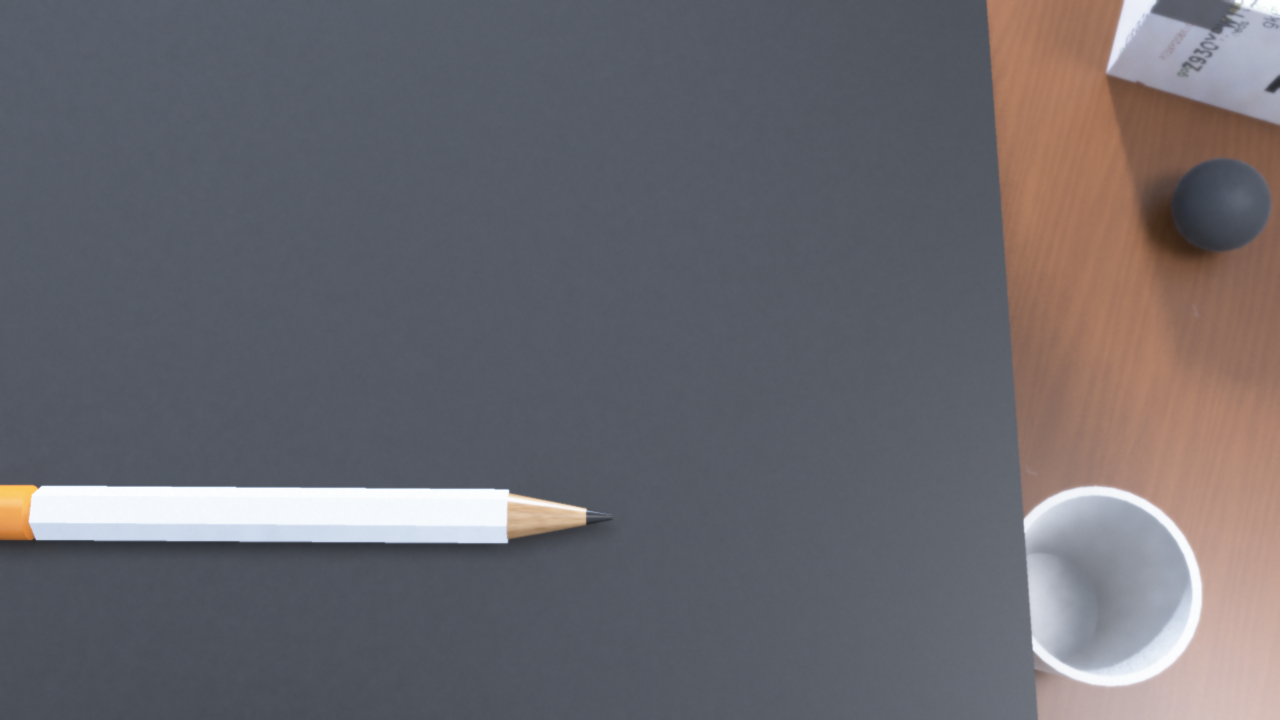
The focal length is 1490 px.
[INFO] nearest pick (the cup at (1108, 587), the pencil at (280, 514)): the pencil
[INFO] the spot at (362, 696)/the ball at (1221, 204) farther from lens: the ball at (1221, 204)
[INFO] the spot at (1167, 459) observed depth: 25 in
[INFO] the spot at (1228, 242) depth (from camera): 25 in
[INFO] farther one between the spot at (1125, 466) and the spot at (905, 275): the spot at (1125, 466)
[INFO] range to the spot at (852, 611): 8 in
